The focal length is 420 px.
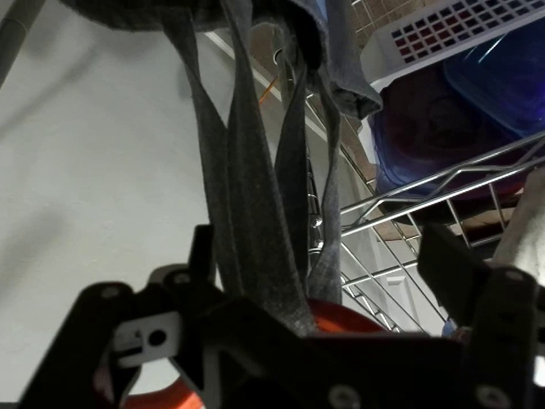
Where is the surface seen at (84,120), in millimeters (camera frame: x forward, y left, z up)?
(649, 301, 134)

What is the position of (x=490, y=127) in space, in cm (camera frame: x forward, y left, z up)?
(47.1, -23.6, 8.4)

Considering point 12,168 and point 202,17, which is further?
point 12,168

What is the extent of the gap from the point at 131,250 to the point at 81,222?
0.086 m

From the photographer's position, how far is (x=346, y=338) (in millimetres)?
99

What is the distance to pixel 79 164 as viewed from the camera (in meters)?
0.603

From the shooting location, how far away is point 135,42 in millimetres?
854

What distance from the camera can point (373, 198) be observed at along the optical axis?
339mm

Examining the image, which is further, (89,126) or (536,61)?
(89,126)

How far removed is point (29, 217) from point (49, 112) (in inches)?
7.20

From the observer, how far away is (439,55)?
0.437 m

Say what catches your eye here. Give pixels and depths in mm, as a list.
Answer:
- grey straps [253,211]: 176 mm
- red hook [341,318]: 164 mm

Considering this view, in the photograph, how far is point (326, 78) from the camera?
35.1 cm

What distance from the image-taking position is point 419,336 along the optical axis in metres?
0.102

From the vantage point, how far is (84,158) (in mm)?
615

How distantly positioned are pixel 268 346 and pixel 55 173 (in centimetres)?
56.9

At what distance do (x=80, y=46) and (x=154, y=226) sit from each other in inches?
13.69

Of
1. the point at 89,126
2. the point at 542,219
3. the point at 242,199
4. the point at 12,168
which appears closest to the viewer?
the point at 242,199
